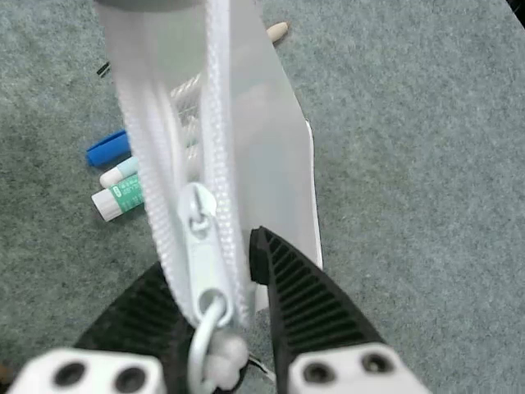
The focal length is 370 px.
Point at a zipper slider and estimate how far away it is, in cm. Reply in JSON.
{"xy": [198, 204], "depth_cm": 9.8}
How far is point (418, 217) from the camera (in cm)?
32.3
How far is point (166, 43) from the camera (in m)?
0.10
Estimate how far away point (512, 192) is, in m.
0.36
